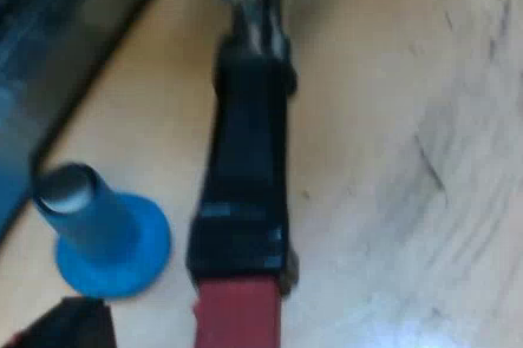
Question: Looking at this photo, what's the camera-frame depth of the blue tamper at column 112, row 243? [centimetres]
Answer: approximately 29cm

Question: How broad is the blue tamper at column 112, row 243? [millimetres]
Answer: approximately 46mm

